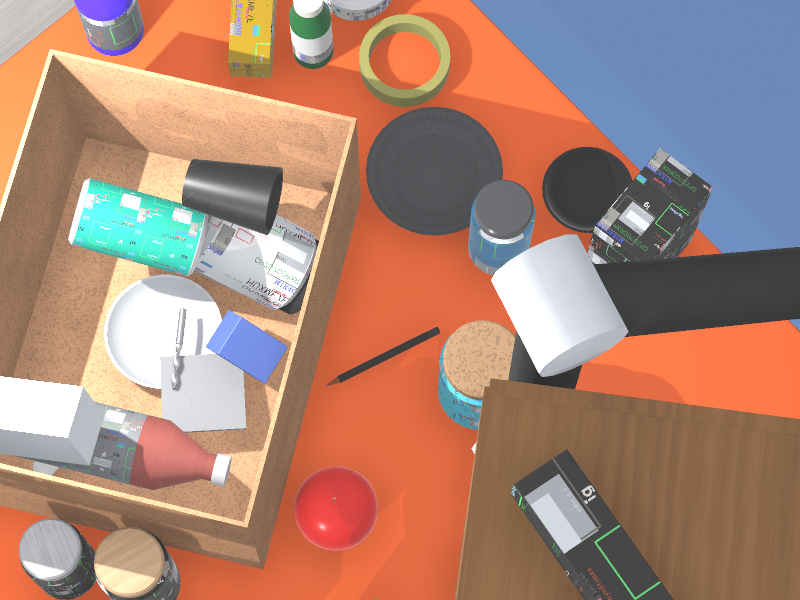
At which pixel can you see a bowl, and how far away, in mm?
(155, 325), 2130 mm

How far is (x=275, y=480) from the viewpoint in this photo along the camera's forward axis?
1.990m

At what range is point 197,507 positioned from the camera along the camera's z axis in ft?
6.822

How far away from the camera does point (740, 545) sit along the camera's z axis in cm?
144.9

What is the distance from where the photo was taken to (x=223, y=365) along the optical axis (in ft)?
6.853

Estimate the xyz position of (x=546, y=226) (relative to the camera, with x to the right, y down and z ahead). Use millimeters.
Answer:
(152, -76, 2167)

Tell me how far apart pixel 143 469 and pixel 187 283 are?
0.220m

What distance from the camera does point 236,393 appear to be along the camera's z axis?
6.812 feet

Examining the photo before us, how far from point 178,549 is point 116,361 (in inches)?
7.79

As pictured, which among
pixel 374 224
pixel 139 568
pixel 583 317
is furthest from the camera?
pixel 374 224

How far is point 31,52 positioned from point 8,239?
0.320 m

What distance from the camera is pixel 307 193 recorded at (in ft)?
7.137

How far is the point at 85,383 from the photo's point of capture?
83.33 inches

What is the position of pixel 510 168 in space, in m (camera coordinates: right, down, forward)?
(0.115, -0.137, 2.186)

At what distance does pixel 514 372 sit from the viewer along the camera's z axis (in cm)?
162.0

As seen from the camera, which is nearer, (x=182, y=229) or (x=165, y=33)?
(x=182, y=229)

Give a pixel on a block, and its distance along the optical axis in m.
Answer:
(246, 346), 2.055 m

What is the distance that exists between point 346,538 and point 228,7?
0.602 metres

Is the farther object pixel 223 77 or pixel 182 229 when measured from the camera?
pixel 223 77
